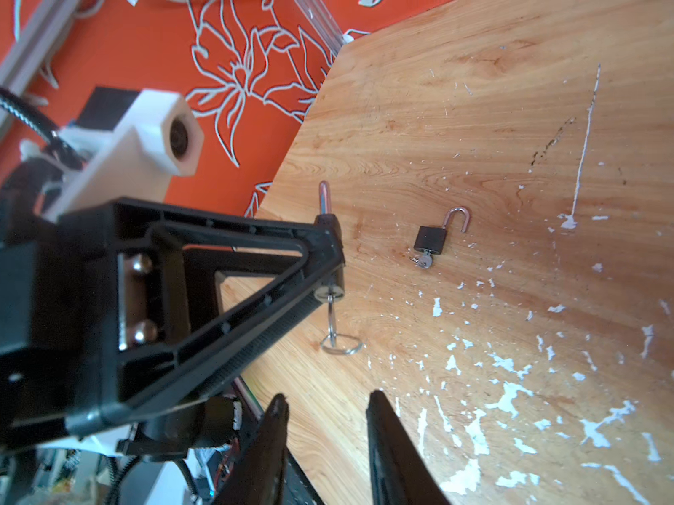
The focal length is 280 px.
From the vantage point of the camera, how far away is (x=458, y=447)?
0.255m

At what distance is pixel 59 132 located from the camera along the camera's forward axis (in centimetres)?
12.6

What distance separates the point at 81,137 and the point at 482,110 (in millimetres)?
411

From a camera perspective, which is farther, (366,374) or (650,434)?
(366,374)

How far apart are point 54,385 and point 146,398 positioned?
0.025 meters

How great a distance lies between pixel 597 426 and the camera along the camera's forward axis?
0.687 ft

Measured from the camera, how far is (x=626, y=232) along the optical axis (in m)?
0.238

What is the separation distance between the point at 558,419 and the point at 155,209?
0.295m

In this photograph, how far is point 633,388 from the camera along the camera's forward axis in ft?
0.676

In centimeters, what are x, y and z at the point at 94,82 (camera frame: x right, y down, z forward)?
(-41.9, -27.5, 46.9)

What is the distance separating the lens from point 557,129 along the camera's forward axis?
0.991 ft

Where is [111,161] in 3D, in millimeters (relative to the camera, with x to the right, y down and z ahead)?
(-98, -37, 119)

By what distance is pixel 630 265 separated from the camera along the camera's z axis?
0.229 m

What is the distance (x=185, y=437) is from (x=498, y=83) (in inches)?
22.84

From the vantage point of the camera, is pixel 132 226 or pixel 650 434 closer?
pixel 132 226

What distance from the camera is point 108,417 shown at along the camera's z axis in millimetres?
72

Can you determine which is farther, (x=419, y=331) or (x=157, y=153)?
(x=419, y=331)

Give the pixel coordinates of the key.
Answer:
(332, 318)
